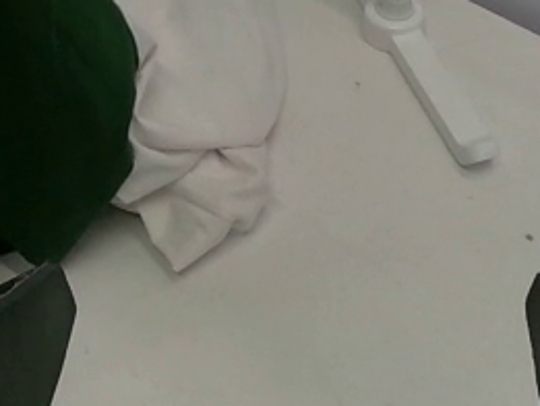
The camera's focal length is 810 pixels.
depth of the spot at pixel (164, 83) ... 555 mm
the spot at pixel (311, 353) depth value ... 558 mm
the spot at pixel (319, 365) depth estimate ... 552 mm
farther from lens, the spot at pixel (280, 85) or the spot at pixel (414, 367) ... The spot at pixel (280, 85)
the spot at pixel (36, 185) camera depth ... 531 mm
